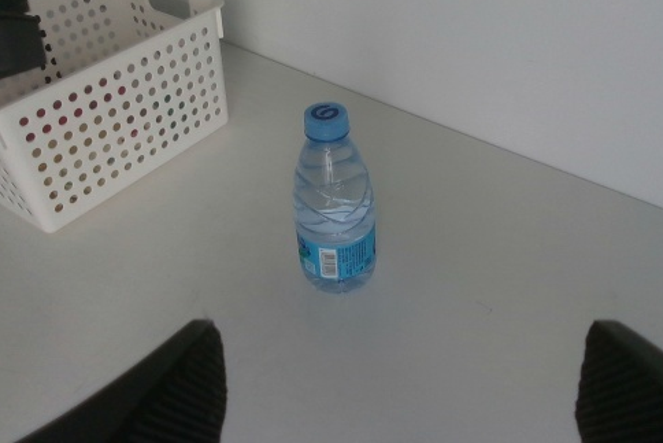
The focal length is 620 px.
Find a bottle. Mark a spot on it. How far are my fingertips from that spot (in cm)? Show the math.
Where the fingertips would meet: at (400, 366), depth ≈ 11.9 cm
Bottle: at (334, 202), depth ≈ 46.0 cm
Ahead = object depth - fingertip depth = 46.0 - 11.9 = 34.1 cm
Right of the fingertips ≈ -2.8 cm
Down from the fingertips ≈ -3.0 cm
Straight-line distance = √(ahead² + right² + down²) = √(34.1² + (-2.8)² + (-3.0)²) = 34.3 cm
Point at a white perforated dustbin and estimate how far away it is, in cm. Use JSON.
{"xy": [84, 93], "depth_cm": 54.2}
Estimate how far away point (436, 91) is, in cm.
69.7
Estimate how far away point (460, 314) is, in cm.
51.0
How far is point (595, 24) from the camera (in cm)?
54.3
